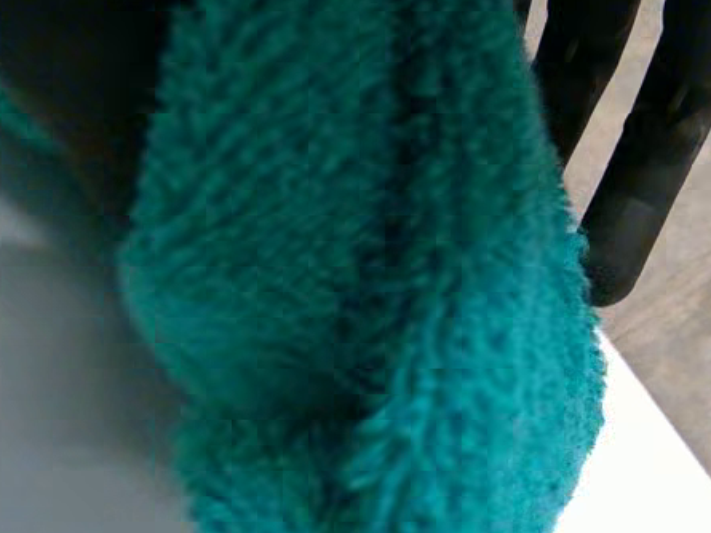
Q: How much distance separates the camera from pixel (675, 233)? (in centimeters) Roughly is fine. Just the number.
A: 60
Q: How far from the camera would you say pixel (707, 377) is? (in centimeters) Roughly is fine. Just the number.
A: 56
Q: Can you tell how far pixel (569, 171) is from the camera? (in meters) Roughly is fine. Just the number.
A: 0.67
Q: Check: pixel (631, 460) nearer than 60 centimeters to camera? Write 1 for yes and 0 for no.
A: 1
